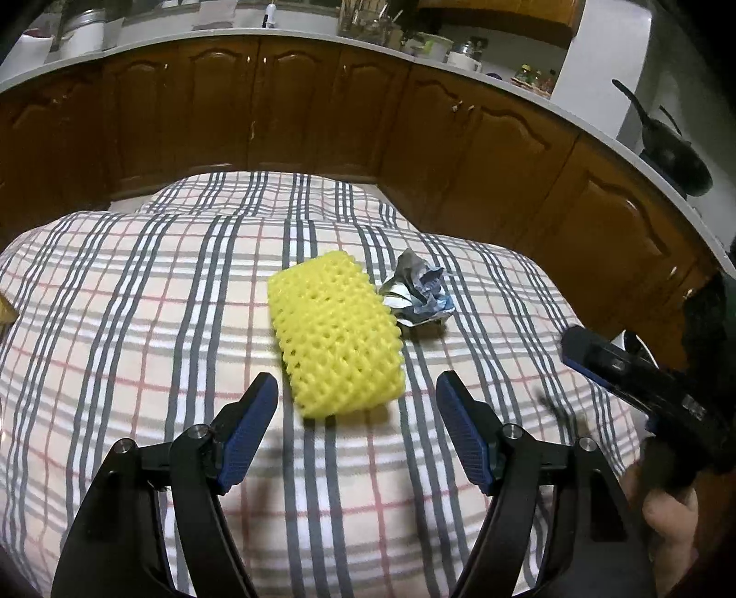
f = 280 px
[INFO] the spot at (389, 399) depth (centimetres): 15.5
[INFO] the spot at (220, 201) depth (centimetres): 39.4
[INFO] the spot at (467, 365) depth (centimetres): 22.0
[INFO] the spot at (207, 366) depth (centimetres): 16.9
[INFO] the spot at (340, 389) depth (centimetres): 14.5
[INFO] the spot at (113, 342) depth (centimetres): 15.5
